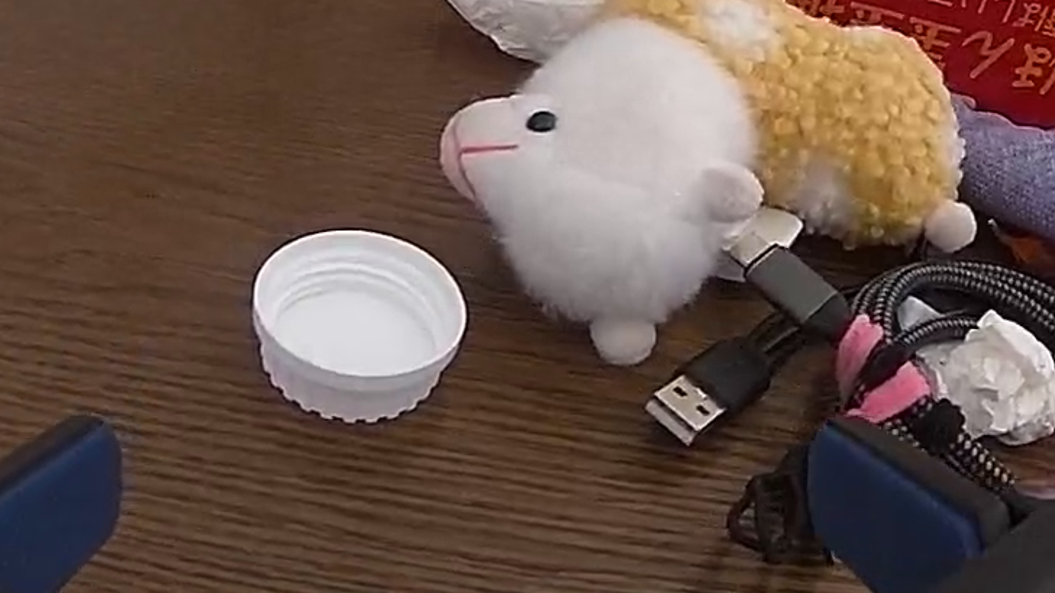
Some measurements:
> Suppose a straight sweep across the picture passes the white bottle cap at 355,325 and then the white-and-yellow plush animal. Does it end on the left or right side?
Right
> In the picture, is moving to the white-and-yellow plush animal from the centre a move away from or towards the left edge?
Away from
> Rotating the picture 90 degrees counterclockwise, which would sit farther right, the white bottle cap at 355,325 or the white-and-yellow plush animal?
The white bottle cap
